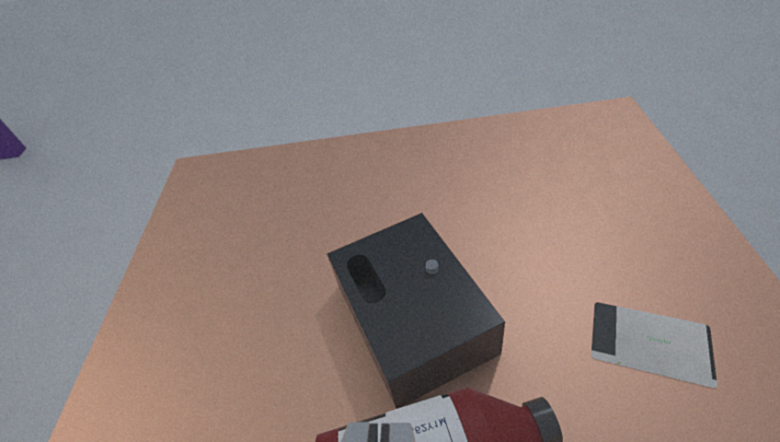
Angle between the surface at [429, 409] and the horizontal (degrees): 37
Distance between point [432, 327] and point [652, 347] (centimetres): 17.8
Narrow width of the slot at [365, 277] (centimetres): 2.0
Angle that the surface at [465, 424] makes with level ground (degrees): 4
